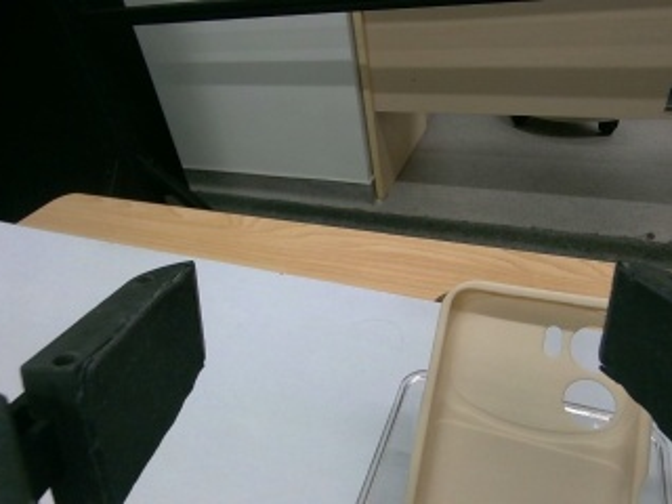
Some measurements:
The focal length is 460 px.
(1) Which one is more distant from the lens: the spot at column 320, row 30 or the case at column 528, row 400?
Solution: spot at column 320, row 30
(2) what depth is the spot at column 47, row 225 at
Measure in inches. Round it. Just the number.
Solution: 22
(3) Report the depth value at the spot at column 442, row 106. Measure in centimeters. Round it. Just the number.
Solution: 132
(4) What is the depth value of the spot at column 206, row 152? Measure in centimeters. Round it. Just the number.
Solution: 180
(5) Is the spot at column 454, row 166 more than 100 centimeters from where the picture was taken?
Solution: yes
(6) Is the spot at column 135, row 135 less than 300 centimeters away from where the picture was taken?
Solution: yes
